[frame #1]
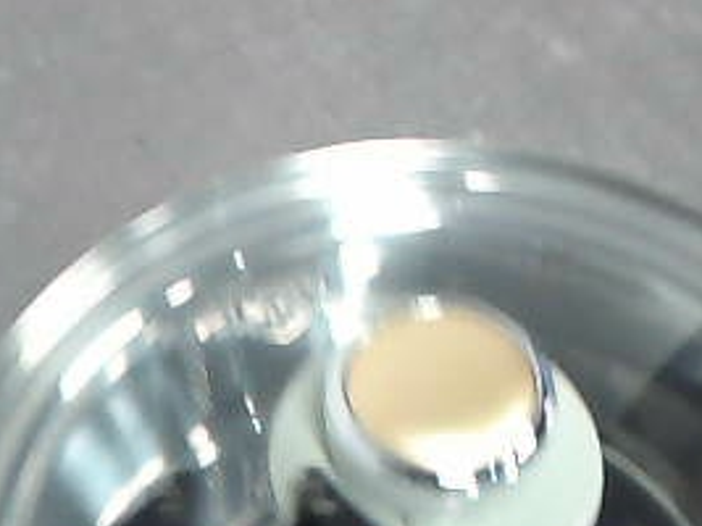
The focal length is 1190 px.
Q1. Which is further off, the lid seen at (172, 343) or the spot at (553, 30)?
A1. spot at (553, 30)

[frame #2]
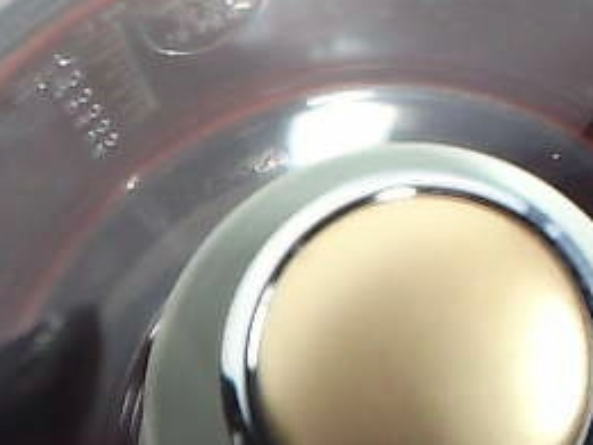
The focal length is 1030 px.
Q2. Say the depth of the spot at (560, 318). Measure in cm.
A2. 12.2

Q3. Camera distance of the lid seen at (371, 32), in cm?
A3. 22.5

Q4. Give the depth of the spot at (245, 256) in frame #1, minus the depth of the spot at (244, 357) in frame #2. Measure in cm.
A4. 21.4

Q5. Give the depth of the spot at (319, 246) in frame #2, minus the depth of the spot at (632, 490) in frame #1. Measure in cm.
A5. -22.5

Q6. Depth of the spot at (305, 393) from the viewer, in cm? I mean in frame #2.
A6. 12.3

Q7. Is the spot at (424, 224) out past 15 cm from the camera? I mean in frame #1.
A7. Yes

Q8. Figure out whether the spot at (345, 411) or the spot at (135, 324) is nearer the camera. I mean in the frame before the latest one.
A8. spot at (345, 411)

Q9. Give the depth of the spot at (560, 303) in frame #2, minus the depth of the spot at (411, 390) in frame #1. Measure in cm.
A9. -11.8

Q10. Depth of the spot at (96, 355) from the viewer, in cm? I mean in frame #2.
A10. 13.9

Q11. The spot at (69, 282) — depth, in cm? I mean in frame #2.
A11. 23.2

